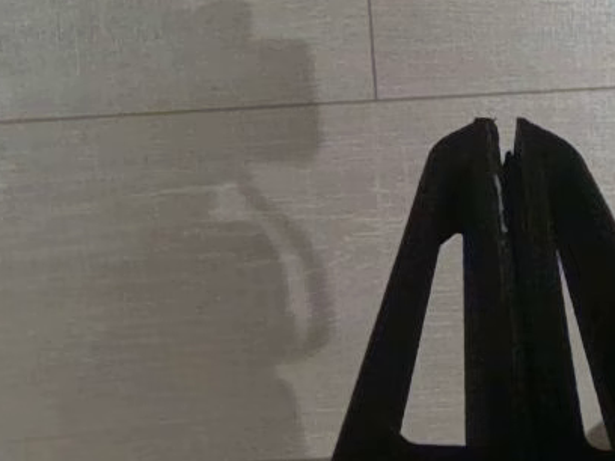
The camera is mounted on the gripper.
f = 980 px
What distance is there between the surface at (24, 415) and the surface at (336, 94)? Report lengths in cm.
25.1cm.

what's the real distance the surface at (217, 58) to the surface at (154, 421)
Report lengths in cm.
20.4cm.

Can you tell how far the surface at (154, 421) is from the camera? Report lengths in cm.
55.4cm.

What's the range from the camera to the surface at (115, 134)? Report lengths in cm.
50.6cm.

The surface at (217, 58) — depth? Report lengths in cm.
48.7cm.

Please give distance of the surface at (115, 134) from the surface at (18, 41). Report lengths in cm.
6.4cm.

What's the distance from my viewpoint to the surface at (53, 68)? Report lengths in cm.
49.9cm.

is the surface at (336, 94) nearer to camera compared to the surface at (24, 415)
Yes.

